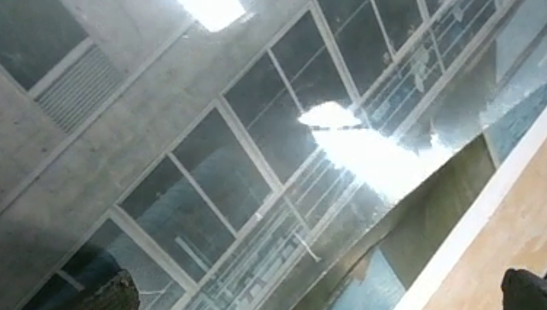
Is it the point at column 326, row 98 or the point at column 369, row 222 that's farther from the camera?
point at column 369, row 222
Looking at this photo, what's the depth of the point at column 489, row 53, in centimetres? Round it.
23
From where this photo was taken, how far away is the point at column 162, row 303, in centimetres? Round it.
16
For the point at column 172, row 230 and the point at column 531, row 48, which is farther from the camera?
point at column 531, row 48
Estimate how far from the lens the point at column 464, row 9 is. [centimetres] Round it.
21
